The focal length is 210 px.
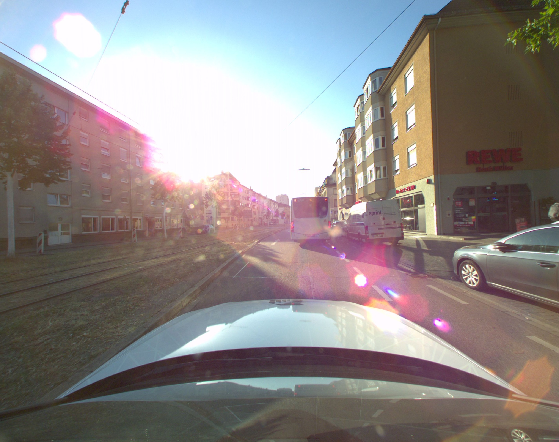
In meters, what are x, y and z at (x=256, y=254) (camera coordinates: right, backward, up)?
(-1.31, -10.06, -1.64)

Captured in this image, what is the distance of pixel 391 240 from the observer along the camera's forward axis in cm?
1083

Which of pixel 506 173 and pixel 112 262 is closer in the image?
pixel 112 262

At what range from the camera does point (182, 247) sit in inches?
547

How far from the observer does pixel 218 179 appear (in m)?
69.0

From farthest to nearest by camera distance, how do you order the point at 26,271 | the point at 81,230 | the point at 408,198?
1. the point at 81,230
2. the point at 408,198
3. the point at 26,271

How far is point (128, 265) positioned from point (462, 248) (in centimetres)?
1053

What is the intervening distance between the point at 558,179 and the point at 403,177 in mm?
7797

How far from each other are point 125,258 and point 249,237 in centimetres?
1262

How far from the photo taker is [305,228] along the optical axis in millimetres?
13004

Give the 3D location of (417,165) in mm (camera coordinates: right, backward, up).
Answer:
(9392, -14615, 3737)

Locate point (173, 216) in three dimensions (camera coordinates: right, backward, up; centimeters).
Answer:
(-1952, -3703, 63)

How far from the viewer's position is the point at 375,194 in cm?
2063

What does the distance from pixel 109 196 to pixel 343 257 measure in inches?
1129

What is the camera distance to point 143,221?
29951 millimetres

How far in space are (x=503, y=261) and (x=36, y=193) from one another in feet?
95.2

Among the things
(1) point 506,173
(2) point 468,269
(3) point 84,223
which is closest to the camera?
(2) point 468,269

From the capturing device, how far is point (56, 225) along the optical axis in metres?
21.0

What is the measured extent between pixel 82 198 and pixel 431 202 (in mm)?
31460

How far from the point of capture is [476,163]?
1255 cm

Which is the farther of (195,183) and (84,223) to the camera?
(195,183)

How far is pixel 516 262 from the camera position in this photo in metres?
3.43

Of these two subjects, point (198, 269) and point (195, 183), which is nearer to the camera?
point (198, 269)
